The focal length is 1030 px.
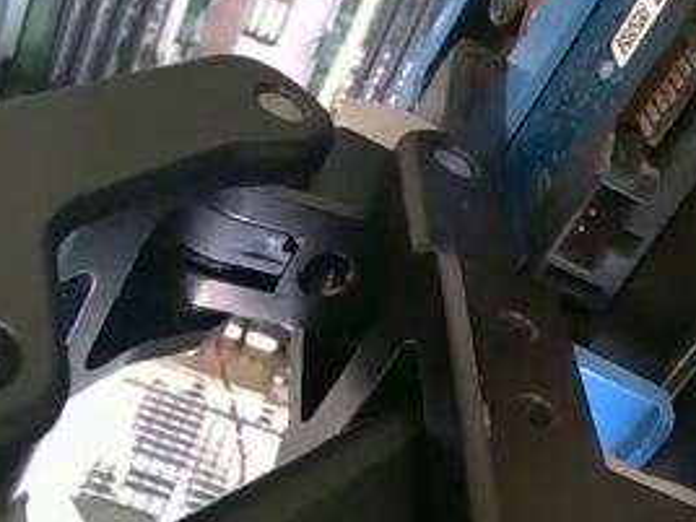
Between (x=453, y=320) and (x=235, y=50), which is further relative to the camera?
(x=235, y=50)

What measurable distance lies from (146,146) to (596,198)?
0.047m

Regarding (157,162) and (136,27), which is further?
(136,27)

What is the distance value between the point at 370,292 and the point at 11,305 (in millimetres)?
45

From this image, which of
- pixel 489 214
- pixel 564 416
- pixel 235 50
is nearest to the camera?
pixel 564 416

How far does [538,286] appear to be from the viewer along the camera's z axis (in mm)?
100

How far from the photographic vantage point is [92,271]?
3.80 inches

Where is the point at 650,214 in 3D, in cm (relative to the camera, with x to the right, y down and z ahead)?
(3.3, -0.5, 10.8)

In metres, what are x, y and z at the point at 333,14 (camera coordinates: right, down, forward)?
(-0.006, -0.106, 0.443)

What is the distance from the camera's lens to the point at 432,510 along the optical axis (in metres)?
0.080

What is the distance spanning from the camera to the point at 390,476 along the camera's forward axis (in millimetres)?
83

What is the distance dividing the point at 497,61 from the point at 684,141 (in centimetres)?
5.5

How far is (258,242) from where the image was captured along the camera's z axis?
10.9cm

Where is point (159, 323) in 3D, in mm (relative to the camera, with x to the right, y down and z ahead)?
(-18, 6, 107)

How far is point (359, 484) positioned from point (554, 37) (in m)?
0.073

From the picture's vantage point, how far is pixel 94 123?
0.314 ft

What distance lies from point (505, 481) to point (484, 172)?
0.173 ft

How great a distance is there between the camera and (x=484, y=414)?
8.1 centimetres

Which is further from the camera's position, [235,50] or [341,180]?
[235,50]

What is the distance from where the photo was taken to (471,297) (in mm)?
93

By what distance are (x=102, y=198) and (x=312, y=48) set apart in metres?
0.373

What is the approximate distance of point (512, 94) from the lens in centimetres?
14.0

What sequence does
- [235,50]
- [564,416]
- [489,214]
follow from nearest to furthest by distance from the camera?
[564,416] → [489,214] → [235,50]
